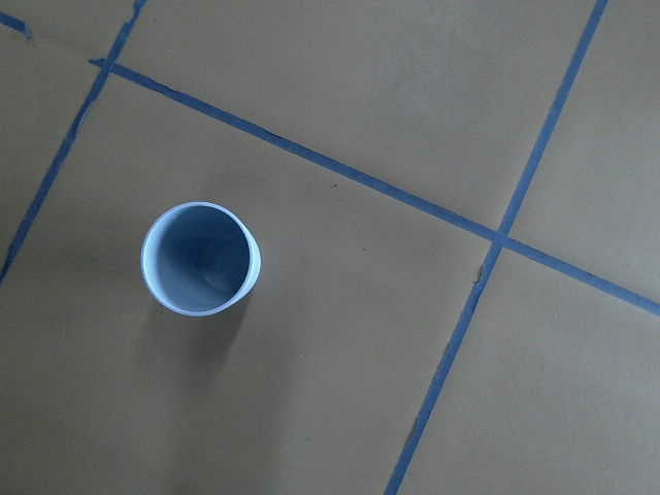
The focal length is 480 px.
Prompt: Is the separation between the spot at (492, 223) and the camera under 0.8 m? Write 1 for yes and 0 for no.
Response: 1

Prompt: 1 m: is the spot at (129, 227) farther than that from the camera? Write 1 for yes and 0 for no.
Response: 0

Prompt: Distance of the spot at (637, 163) from the lens in m? Leave out the unit.
Response: 0.445

Prompt: If I drew a straight line from the spot at (365, 442) to the spot at (129, 227), how long would it be in m? Leave out the unit.
Response: 0.289

Prompt: Report the depth value at the spot at (365, 442). Measure in m. Leave out the unit.
Response: 0.424

Prompt: Looking at this photo, what's the depth of the spot at (440, 254) in m? Leave out the unit.
Response: 0.437

